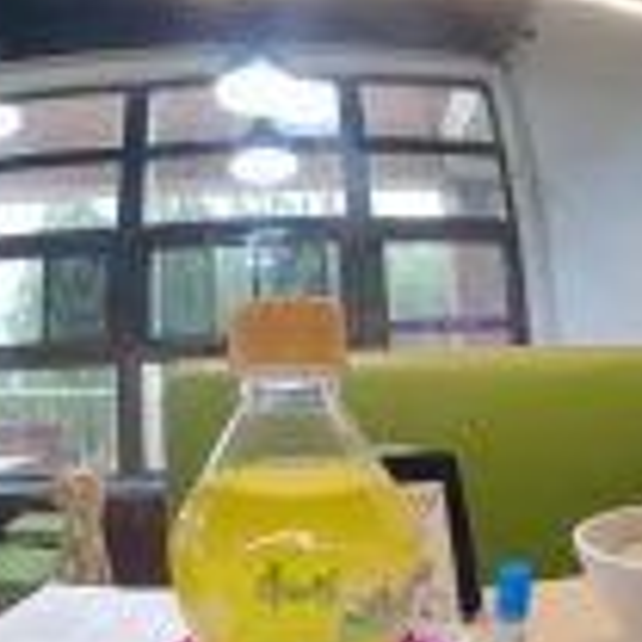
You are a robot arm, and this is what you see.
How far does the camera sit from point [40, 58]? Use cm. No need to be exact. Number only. 292
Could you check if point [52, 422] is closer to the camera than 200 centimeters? No
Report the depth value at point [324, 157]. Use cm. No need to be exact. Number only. 317
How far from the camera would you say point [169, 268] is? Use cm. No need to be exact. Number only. 299
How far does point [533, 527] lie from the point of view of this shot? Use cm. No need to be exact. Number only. 102
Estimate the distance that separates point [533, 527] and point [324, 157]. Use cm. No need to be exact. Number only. 262
